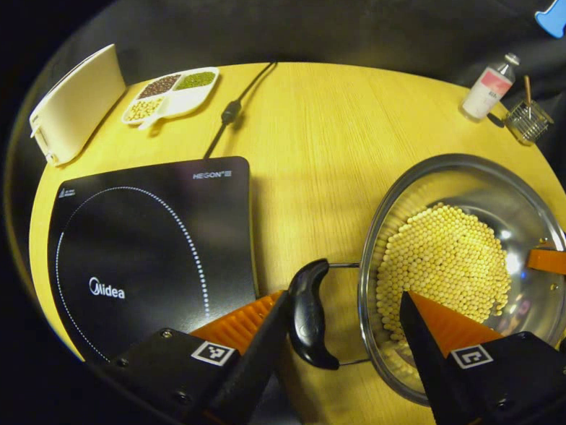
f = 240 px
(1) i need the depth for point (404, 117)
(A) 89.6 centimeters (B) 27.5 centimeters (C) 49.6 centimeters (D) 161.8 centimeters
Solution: (B) 27.5 centimeters
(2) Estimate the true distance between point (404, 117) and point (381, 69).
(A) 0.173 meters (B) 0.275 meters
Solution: (A) 0.173 meters
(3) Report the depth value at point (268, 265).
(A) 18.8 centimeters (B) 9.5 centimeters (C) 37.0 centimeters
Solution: (A) 18.8 centimeters
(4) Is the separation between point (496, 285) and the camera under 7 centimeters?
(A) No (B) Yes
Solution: (A) No
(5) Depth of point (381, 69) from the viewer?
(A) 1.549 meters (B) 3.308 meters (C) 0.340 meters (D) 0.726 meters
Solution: (C) 0.340 meters
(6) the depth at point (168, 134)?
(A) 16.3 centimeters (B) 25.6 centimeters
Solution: (B) 25.6 centimeters
